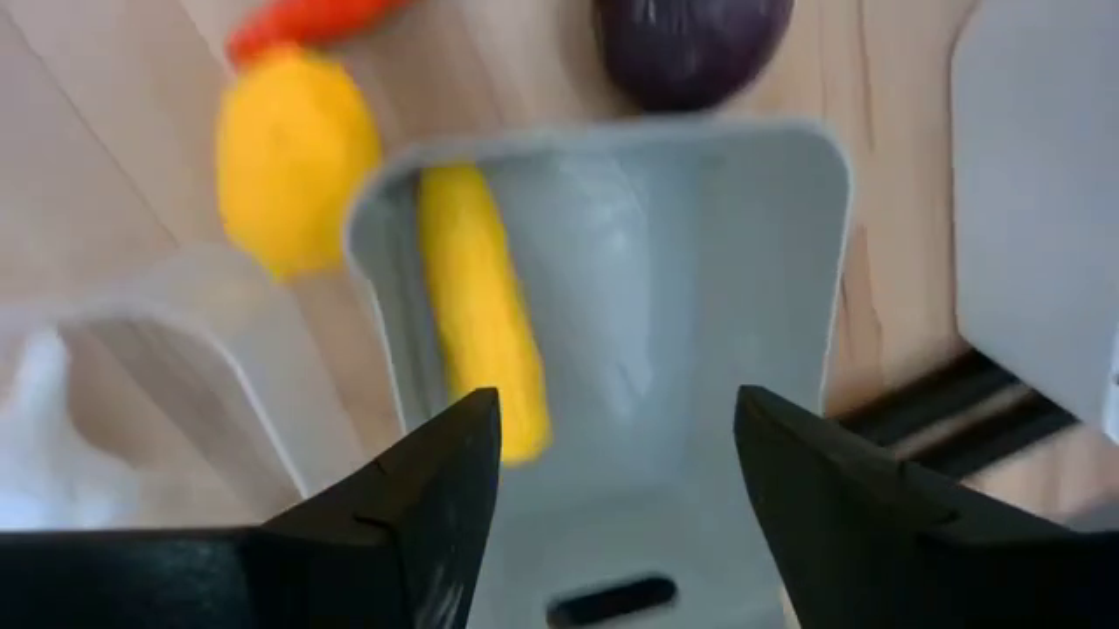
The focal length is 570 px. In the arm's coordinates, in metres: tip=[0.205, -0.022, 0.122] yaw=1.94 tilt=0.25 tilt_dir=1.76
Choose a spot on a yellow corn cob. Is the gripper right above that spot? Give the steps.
Yellow corn cob: at (492, 355)
Where the gripper would land: (513, 242)
Offset right in the image ≈ -0.014 m
Offset up in the image ≈ -0.032 m
Image right, in the arm's axes = (cos(yaw), sin(yaw)) = (cos(1.94), sin(1.94)) = (-0.361, 0.933)
Image up, in the arm's axes = (-sin(yaw), cos(yaw)) = (-0.933, -0.361)
Move = offset right · image right + offset up · image up = -0.014 · (-0.361, 0.933) + (-0.032) · (-0.933, -0.361) = (0.035, -0.002) m
Target = tip + move = (0.205, -0.022) + (0.035, -0.002) = (0.240, -0.024) m
Distance to move = √(0.035² + (-0.002)²) = 0.035 m
Lined up (within 0.02 m)? 0.035 ≥ 0.02, so no
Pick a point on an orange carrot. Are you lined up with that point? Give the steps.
Orange carrot: at (305, 27)
Where the gripper would land: (513, 242)
Offset right in the image ≈ -0.062 m
Offset up in the image ≈ 0.073 m
Image right, in the arm's axes = (cos(yaw), sin(yaw)) = (cos(1.94), sin(1.94)) = (-0.361, 0.933)
Image up, in the arm's axes = (-sin(yaw), cos(yaw)) = (-0.933, -0.361)
Move = offset right · image right + offset up · image up = -0.062 · (-0.361, 0.933) + 0.073 · (-0.933, -0.361) = (-0.046, -0.084) m
Target = tip + move = (0.205, -0.022) + (-0.046, -0.084) = (0.159, -0.106) m
Distance to move = √((-0.046)² + (-0.084)²) = 0.096 m
Lined up (within 0.02 m)? 0.096 ≥ 0.02, so no
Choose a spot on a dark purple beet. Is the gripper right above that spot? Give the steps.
Dark purple beet: at (686, 49)
Where the gripper would land: (513, 242)
Offset right in the image ≈ 0.045 m
Offset up in the image ≈ 0.067 m
Image right, in the arm's axes = (cos(yaw), sin(yaw)) = (cos(1.94), sin(1.94)) = (-0.361, 0.933)
Image up, in the arm's axes = (-sin(yaw), cos(yaw)) = (-0.933, -0.361)
Move = offset right · image right + offset up · image up = 0.045 · (-0.361, 0.933) + 0.067 · (-0.933, -0.361) = (-0.079, 0.018) m
Target = tip + move = (0.205, -0.022) + (-0.079, 0.018) = (0.126, -0.004) m
Distance to move = √((-0.079)² + 0.018²) = 0.081 m
Lined up (within 0.02 m)? 0.081 ≥ 0.02, so no
